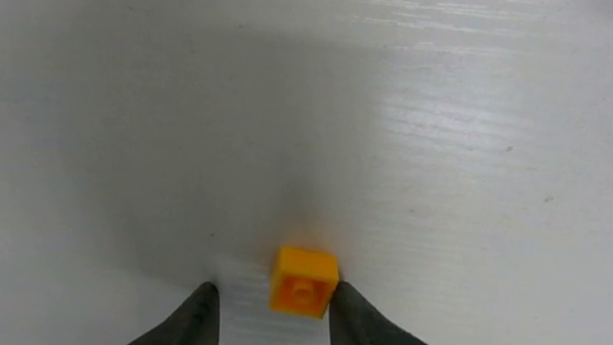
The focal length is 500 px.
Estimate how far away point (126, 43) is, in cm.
10.6
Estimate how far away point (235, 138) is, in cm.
12.0
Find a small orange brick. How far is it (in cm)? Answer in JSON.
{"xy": [303, 279], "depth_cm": 13.5}
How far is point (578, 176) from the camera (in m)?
0.12
